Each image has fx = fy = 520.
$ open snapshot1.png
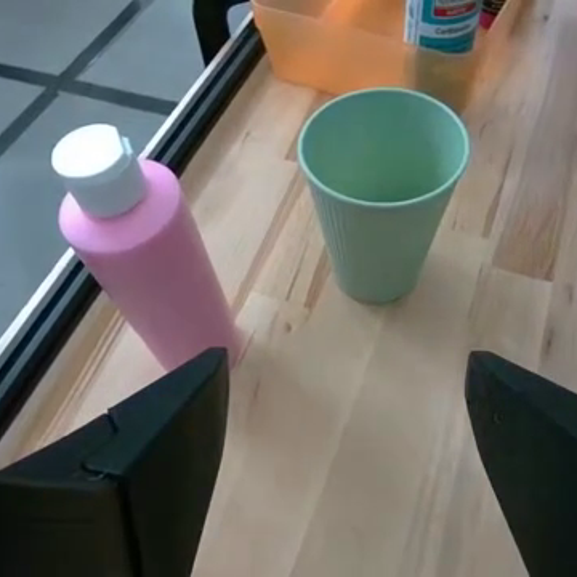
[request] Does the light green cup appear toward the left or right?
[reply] Right
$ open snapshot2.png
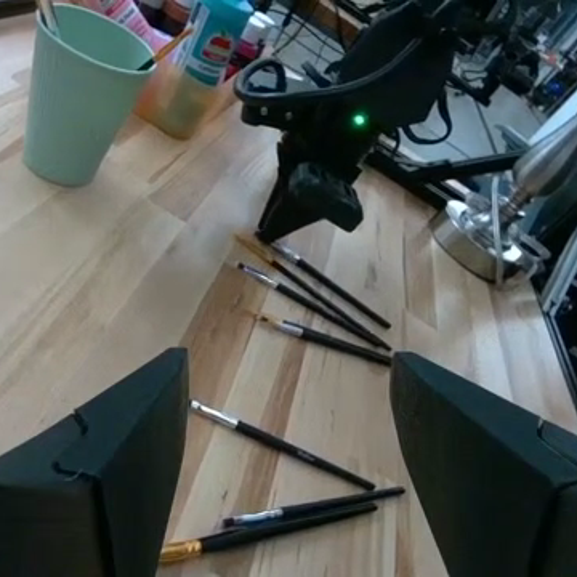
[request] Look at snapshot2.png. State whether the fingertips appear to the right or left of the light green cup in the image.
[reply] Right
